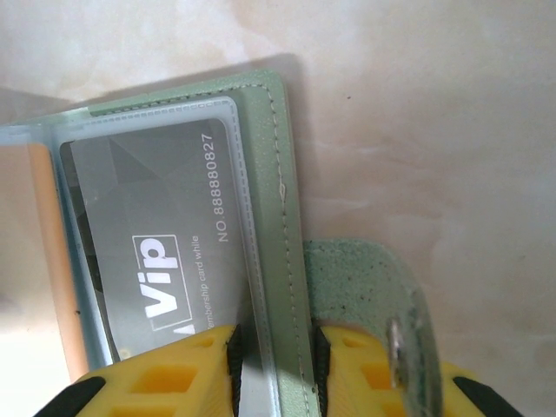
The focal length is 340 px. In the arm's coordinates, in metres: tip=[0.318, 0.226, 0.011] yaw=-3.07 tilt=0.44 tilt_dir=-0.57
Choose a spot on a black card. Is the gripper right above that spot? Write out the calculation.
Black card: pixel (148, 226)
Where the gripper would land: (280, 341)
Error right in the image ≈ -0.036 m
Error up in the image ≈ 0.031 m
Image right, in the arm's axes = (cos(yaw), sin(yaw)) = (cos(-3.07), sin(-3.07)) = (-0.997, -0.072)
Image up, in the arm's axes = (-sin(yaw), cos(yaw)) = (0.072, -0.997)
Move = error right × image right + error up × image up = -0.036 × (-0.997, -0.072) + 0.031 × (0.072, -0.997) = (0.038, -0.028) m
Target = tip + move = (0.318, 0.226) + (0.038, -0.028) = (0.356, 0.198) m
Length of the move = √(0.038² + (-0.028)²) = 0.047 m
Lined up (within 0.02 m)? 0.047 ≥ 0.02, so no
